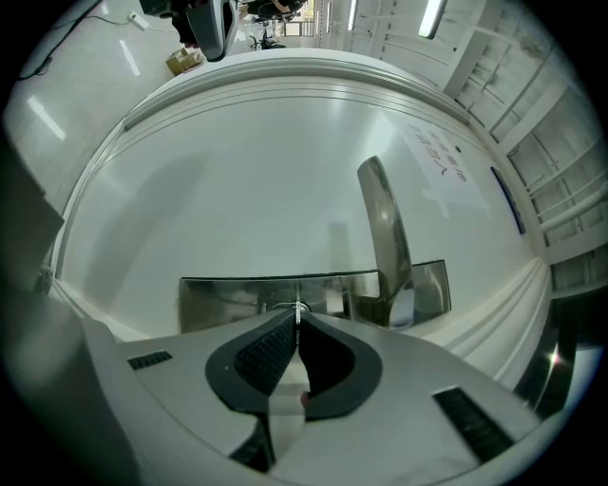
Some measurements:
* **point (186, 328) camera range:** 118 mm.
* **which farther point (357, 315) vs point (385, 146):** Point (385, 146).
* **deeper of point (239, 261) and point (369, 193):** Point (239, 261).
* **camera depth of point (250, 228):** 160 mm.
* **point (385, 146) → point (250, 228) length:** 275 mm.
